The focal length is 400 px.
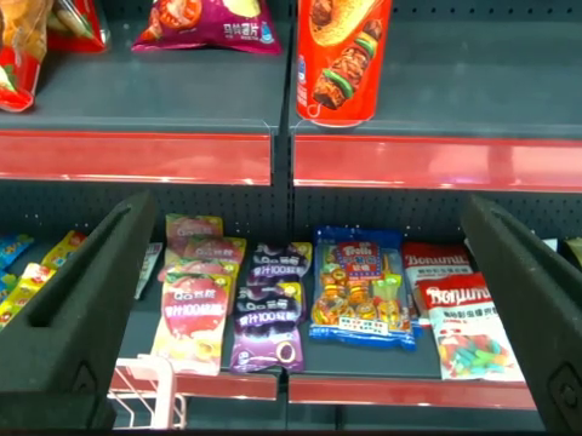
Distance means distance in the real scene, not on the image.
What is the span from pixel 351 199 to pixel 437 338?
10.87 inches

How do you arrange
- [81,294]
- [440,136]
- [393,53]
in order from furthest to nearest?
[393,53] → [440,136] → [81,294]

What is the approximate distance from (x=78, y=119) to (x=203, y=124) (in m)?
0.11

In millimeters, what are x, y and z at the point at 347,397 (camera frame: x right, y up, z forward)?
(85, -272, 589)

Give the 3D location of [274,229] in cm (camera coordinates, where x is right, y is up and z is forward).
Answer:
(-3.2, -2.4, 77.9)

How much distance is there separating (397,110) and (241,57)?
0.20 meters

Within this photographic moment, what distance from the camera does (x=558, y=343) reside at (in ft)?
0.27

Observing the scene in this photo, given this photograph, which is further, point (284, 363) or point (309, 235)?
point (309, 235)

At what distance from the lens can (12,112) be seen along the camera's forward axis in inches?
12.94

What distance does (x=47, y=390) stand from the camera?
0.207ft

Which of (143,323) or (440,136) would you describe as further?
(143,323)

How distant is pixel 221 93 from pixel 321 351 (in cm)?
41.9

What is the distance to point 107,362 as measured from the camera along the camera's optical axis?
3.45 inches

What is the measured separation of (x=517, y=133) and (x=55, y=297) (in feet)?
1.01

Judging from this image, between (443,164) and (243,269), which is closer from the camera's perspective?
(443,164)

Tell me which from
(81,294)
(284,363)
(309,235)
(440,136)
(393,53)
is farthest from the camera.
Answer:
(309,235)

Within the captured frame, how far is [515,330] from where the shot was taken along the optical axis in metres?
0.10

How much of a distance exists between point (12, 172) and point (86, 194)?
0.43 meters

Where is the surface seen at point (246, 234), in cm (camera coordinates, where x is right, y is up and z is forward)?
(-8.8, -3.4, 78.7)

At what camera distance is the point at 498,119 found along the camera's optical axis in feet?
0.99

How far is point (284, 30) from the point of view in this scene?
18.99 inches

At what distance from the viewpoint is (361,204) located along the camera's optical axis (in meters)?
0.74

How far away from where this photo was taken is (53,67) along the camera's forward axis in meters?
0.41
